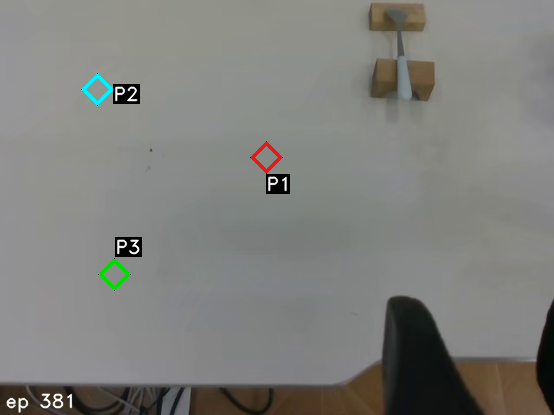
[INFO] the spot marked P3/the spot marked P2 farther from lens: spot marked P2
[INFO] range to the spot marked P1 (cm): 54.5
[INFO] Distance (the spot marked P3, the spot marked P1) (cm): 18.7
